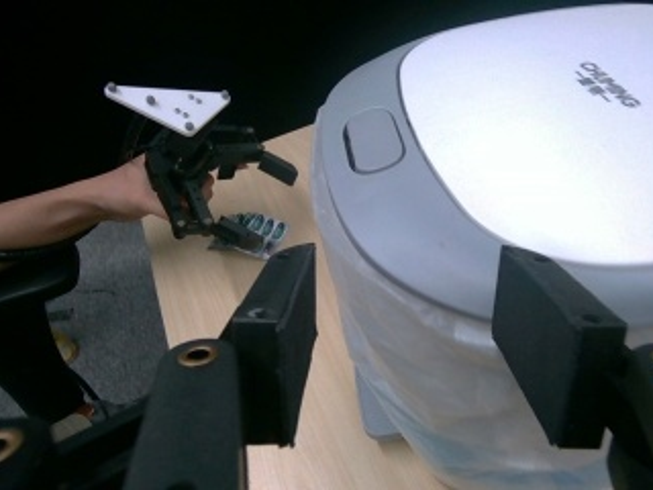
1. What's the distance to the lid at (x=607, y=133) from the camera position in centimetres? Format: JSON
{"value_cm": 15.1}
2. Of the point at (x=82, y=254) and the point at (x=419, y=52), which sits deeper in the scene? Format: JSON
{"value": "point at (x=82, y=254)"}
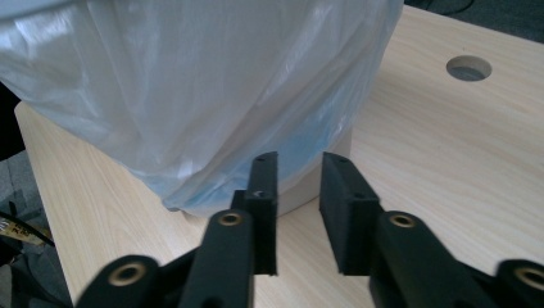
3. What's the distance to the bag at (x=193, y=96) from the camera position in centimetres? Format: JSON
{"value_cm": 12.1}
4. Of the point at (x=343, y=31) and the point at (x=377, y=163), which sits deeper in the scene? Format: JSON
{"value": "point at (x=377, y=163)"}
